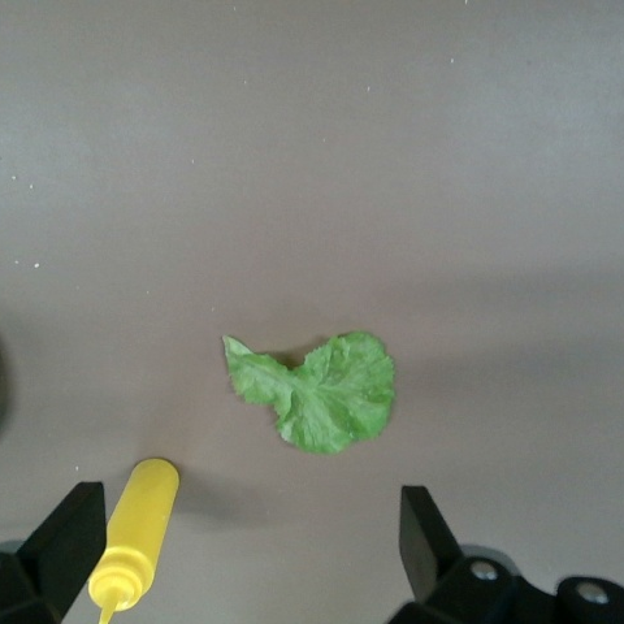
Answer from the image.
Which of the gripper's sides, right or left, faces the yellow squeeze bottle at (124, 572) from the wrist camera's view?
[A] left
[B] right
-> A
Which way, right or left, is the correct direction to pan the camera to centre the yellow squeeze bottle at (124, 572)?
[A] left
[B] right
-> A
